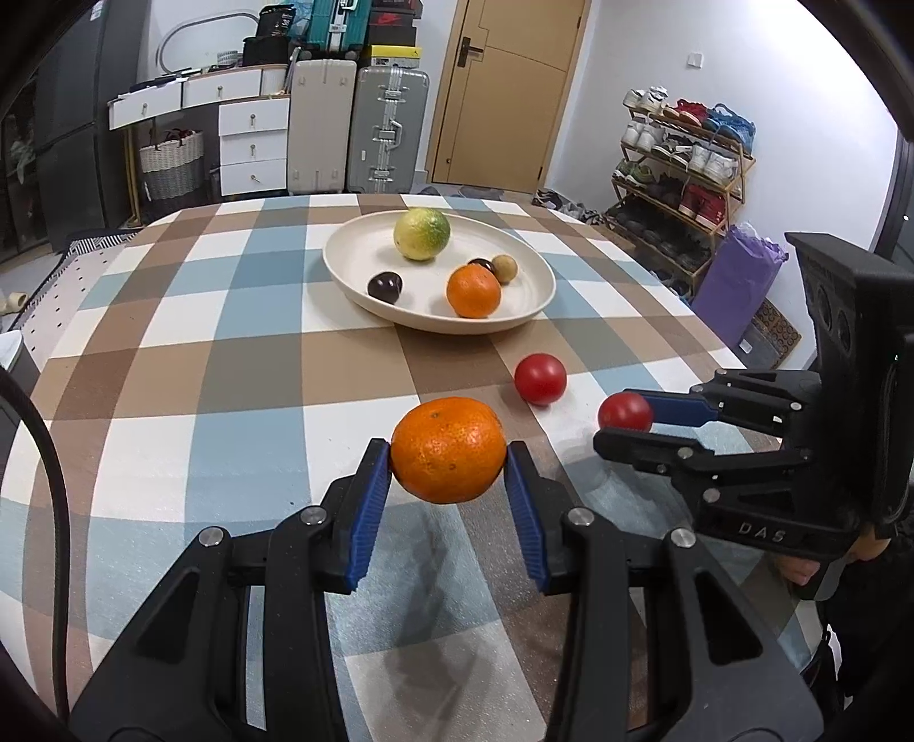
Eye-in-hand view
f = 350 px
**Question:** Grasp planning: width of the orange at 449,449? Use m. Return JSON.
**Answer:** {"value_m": 0.040}

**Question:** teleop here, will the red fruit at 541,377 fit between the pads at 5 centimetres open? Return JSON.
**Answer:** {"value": true}

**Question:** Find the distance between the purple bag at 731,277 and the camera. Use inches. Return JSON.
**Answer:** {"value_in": 40.5}

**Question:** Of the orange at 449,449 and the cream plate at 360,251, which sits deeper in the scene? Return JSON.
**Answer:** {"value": "cream plate"}

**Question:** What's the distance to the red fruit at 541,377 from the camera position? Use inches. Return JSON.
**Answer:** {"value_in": 7.7}

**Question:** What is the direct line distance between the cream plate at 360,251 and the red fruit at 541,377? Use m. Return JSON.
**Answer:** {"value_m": 0.204}

